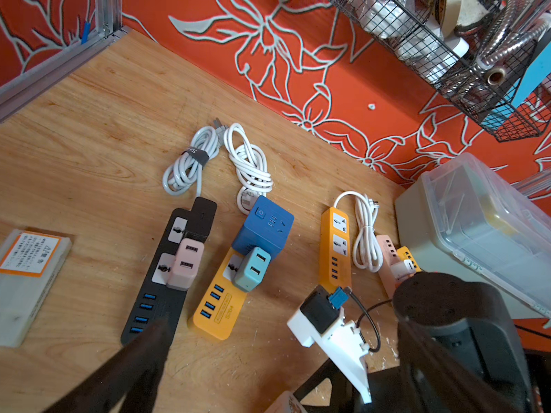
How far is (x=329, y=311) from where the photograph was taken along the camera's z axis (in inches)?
8.12

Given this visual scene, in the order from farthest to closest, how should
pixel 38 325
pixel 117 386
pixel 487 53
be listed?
pixel 487 53, pixel 38 325, pixel 117 386

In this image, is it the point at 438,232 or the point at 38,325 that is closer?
the point at 38,325

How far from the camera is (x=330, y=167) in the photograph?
603 mm

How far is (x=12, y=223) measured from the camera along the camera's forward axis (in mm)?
259

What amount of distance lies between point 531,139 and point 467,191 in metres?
0.338

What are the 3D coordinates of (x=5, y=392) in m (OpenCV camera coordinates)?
(-0.229, 0.148, 0.205)

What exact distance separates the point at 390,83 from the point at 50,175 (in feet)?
2.123

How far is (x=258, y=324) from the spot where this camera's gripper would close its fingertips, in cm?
25.6

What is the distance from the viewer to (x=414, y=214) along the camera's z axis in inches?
22.19

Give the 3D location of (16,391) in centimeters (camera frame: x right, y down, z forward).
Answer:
(-22.3, 14.8, 20.7)

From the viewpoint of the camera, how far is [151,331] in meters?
0.087

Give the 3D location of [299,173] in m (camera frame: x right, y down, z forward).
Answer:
(0.056, -0.071, 0.529)

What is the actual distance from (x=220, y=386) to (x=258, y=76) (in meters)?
0.562

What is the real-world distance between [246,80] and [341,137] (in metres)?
0.295

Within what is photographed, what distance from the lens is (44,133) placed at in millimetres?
319

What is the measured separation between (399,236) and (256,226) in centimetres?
45.1

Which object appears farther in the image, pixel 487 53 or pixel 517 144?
pixel 517 144

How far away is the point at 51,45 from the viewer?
0.402 m

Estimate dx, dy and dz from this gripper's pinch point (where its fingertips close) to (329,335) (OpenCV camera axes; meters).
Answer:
(0.045, 0.056, 0.104)

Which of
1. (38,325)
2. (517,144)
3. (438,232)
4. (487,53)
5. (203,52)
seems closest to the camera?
(38,325)

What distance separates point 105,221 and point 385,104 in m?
0.620

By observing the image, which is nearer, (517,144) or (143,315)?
(143,315)

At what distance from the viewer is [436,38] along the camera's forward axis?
1.060ft

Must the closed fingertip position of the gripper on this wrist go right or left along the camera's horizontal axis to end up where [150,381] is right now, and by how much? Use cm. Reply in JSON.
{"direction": "left", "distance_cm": 4.8}

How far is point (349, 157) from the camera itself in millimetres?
671

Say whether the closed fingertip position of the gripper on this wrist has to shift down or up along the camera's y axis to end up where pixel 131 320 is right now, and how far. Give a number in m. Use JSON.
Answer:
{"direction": "down", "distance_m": 0.061}
